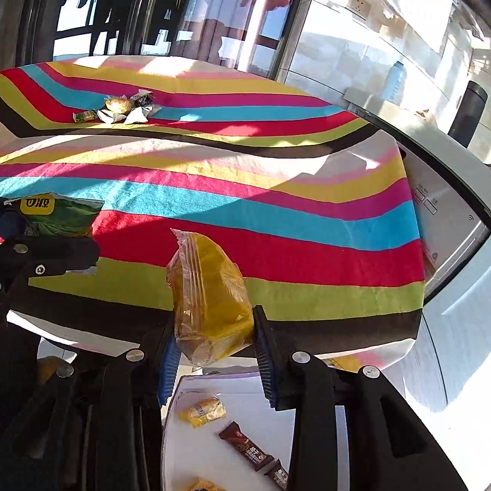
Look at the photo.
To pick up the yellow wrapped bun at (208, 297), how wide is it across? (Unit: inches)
Around 1.5in
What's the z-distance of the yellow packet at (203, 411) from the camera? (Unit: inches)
Around 11.0in
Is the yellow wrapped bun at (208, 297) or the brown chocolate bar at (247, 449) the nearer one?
The yellow wrapped bun
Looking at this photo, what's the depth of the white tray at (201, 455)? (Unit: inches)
Around 9.8in
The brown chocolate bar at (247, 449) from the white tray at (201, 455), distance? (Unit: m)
Around 0.068m
